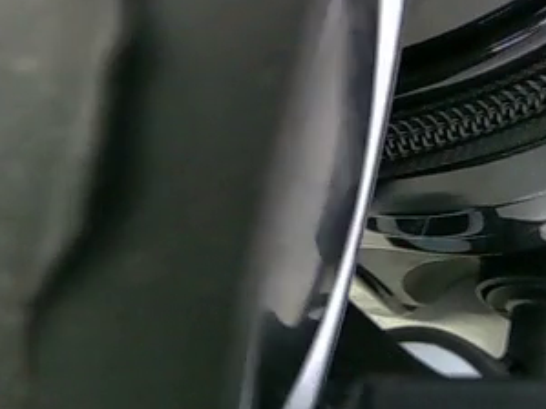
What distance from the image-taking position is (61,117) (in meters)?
0.045

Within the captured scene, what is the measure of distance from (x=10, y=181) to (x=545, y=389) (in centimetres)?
3.3

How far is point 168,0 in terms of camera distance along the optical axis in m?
0.045

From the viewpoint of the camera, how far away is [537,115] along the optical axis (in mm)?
116

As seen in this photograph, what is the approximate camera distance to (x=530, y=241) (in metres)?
0.158

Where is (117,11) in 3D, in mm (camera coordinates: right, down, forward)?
(-10, -12, 45)

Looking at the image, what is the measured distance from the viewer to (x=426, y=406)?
0.136ft

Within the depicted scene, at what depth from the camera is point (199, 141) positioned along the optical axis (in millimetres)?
47

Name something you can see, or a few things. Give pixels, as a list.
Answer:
- grey wheel (112, 167)

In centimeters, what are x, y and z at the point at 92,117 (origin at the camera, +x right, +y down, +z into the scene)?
(-1.2, -0.5, 4.5)

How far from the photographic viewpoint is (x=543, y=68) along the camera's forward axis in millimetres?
113

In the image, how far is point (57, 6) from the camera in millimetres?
45
